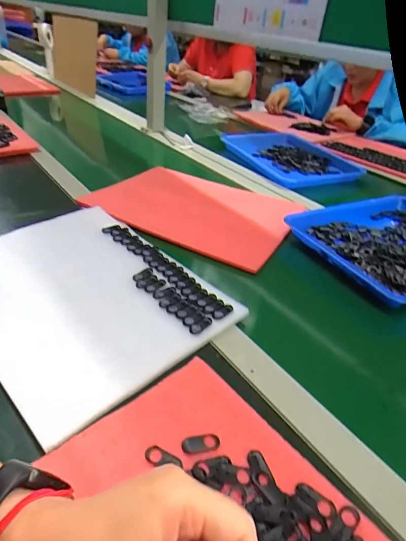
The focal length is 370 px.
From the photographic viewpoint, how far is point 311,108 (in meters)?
1.530

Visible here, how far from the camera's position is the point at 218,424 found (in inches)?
12.75

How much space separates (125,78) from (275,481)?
1901 millimetres

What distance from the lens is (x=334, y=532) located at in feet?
0.866

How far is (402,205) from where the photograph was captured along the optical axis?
767 mm

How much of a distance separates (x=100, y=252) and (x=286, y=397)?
12.50 inches

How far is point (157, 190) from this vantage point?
2.340ft

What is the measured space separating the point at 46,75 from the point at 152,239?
1.595 meters

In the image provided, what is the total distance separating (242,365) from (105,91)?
164.0 centimetres

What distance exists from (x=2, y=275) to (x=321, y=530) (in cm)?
45.9

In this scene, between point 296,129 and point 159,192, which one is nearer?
point 159,192

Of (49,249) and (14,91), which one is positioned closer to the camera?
(49,249)

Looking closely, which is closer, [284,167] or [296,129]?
[284,167]

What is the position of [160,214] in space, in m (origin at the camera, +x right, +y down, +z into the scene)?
(-0.080, -0.105, 0.685)

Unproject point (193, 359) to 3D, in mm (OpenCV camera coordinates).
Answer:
(-10, 93, 385)

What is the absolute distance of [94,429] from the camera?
0.316 metres

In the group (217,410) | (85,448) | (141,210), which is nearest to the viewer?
(85,448)

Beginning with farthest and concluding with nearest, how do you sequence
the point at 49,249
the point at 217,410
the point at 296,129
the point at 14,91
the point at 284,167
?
the point at 14,91 → the point at 296,129 → the point at 284,167 → the point at 49,249 → the point at 217,410

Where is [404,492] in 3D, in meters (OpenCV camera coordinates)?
(0.164, 0.181, 0.299)

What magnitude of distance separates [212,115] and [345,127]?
46.5 centimetres

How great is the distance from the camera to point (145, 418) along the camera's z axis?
1.065 feet

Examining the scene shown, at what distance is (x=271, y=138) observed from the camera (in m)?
1.132

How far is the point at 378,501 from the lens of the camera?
30.1 cm
